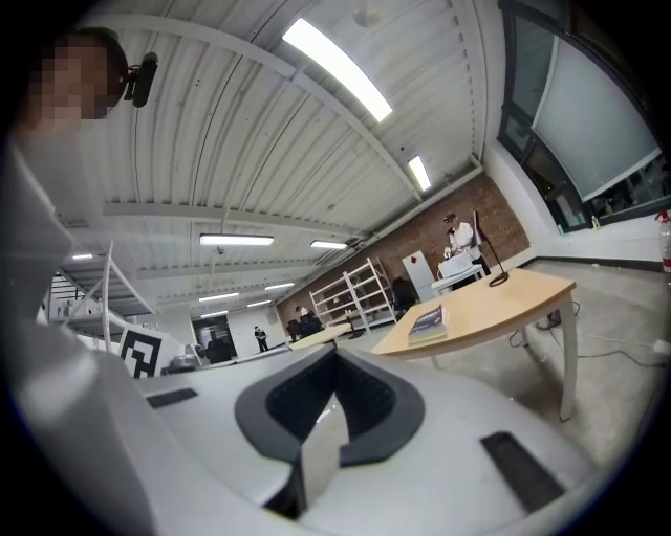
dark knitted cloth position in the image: Not visible.
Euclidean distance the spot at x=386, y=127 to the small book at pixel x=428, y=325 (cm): 239
